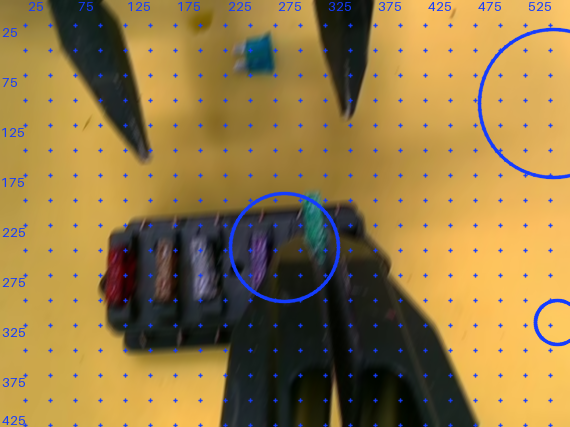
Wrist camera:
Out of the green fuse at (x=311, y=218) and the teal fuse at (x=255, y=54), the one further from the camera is the teal fuse.
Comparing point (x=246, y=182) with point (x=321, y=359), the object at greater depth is point (x=246, y=182).
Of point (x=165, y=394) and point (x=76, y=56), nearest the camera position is point (x=76, y=56).
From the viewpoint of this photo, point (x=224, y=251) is 13 centimeters away.
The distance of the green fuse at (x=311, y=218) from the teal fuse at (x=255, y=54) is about 11 centimeters.
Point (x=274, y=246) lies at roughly 13 centimeters from the camera.
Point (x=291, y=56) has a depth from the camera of 18 centimeters.
